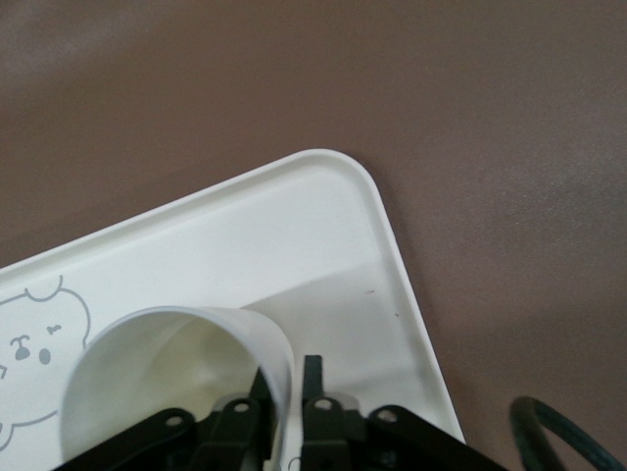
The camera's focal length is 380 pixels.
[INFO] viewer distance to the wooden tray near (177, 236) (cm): wooden tray not found
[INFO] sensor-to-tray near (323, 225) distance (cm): 20
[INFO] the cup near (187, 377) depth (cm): 19
